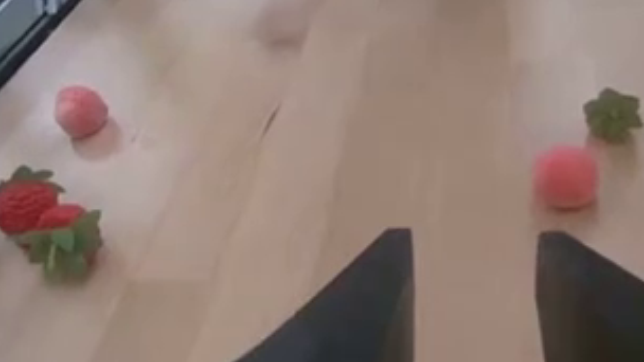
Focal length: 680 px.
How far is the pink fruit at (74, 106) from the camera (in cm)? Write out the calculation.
Physical span ≈ 3.4 cm
Edge pixels: (60, 92), (99, 131)
Apparent span = √((99 − 60)² + (131 − 92)²) = 55 px
Depth = focal length × physical span / apparent span = 680 × 3.4 / 55 = 42.0 cm
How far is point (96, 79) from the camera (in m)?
0.496
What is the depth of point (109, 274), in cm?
34.0
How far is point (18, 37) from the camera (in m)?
0.573
